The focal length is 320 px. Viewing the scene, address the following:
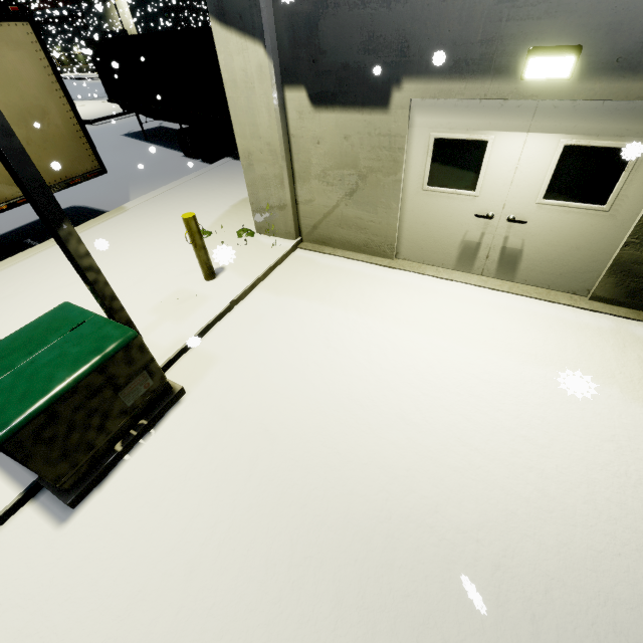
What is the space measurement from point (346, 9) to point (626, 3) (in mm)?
2885

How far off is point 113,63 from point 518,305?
12.2 meters

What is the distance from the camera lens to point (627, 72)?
10.8 feet

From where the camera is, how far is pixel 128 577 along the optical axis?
2.71m

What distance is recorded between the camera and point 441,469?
10.5 feet

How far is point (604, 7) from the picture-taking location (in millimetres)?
3098

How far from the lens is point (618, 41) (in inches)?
125

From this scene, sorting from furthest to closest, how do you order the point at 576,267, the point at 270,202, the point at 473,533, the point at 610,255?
the point at 270,202 > the point at 576,267 > the point at 610,255 > the point at 473,533

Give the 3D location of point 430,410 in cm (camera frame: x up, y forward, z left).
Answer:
(-102, 368, -125)

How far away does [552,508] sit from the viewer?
2.89 m

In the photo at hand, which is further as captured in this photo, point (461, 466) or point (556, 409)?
point (556, 409)

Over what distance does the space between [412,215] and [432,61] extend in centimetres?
209

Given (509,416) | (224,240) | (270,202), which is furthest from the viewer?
(224,240)

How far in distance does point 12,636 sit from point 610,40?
7.46m

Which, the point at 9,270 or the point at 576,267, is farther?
the point at 9,270

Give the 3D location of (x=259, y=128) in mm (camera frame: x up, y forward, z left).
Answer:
(3193, 5309, 1020)

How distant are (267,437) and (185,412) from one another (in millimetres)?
1100

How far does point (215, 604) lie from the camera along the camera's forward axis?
8.34 ft

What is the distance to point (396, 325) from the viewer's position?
15.6ft

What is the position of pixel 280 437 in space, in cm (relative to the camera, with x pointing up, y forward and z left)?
(-128, 355, 45)

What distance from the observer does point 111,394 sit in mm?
3236

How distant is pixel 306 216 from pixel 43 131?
553 centimetres

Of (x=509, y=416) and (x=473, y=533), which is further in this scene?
(x=509, y=416)
